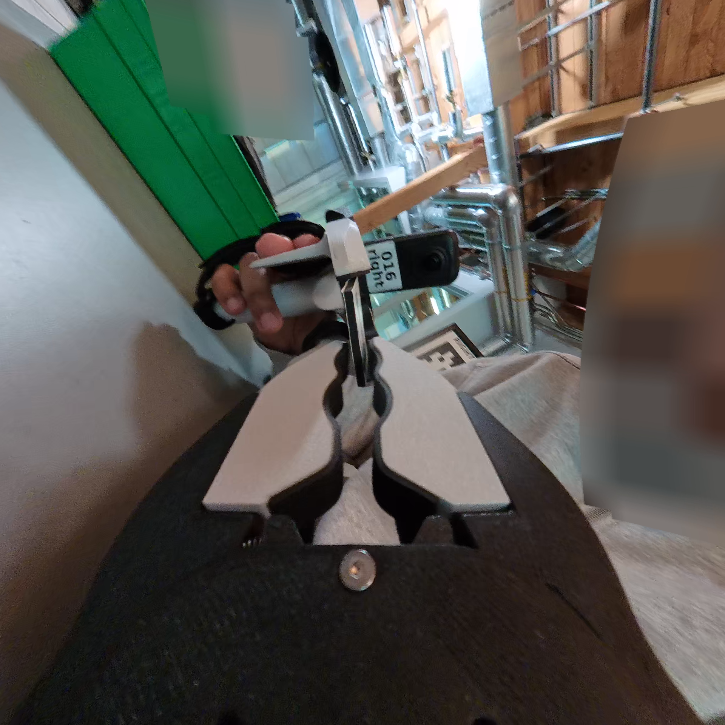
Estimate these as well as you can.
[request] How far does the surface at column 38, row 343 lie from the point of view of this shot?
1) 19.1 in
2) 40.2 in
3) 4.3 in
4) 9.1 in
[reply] 3
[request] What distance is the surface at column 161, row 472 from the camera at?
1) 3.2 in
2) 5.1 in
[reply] 2
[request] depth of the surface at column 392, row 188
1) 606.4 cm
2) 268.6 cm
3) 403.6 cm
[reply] 3
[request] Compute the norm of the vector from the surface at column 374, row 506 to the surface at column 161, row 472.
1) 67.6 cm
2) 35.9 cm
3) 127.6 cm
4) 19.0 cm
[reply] 4
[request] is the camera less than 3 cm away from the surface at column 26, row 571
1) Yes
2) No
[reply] 2
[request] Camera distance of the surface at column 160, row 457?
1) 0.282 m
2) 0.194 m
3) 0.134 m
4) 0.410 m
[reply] 3
